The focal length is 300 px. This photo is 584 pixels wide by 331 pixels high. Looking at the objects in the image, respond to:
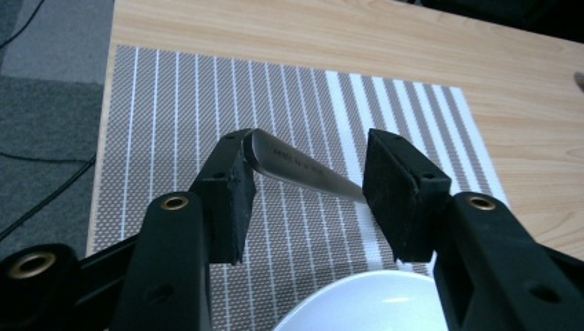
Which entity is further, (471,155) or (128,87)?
(471,155)

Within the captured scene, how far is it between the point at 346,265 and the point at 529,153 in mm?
238

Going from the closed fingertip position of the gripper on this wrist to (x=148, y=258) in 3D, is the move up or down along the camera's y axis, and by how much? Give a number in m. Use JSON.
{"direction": "down", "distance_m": 0.023}

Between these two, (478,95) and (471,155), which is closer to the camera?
(471,155)

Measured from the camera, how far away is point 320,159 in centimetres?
21.3

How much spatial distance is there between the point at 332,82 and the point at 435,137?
0.103 m

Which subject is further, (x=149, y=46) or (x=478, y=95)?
(x=478, y=95)

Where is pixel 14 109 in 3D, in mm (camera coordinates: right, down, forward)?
(-776, -157, 830)

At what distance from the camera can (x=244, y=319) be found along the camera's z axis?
159 mm

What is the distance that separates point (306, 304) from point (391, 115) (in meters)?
0.171

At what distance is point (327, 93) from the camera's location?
241 mm

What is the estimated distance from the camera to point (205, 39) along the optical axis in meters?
0.227

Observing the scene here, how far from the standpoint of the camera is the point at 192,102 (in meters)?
0.201

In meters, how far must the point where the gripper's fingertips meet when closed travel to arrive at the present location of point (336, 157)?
0.114

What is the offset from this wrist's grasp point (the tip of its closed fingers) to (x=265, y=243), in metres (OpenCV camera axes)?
(-0.021, 0.051, 0.070)

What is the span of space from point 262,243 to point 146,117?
107mm

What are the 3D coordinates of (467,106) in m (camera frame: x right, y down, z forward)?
(0.172, -0.058, 0.292)

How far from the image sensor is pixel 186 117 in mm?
196

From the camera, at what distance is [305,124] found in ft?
0.727

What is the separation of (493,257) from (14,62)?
123.4 cm

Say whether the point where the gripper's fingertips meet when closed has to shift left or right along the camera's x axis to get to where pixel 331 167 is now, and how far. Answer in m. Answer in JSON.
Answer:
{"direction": "right", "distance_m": 0.023}

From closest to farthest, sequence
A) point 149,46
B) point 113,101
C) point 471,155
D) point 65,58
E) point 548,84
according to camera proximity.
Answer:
point 113,101 < point 149,46 < point 471,155 < point 548,84 < point 65,58

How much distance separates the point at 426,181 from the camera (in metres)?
0.077

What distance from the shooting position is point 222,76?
21.7 cm

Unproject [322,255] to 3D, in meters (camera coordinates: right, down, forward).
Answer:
(0.019, 0.056, 0.186)

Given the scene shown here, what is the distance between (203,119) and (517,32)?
433 millimetres

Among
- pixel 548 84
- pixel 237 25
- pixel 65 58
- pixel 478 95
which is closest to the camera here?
pixel 237 25
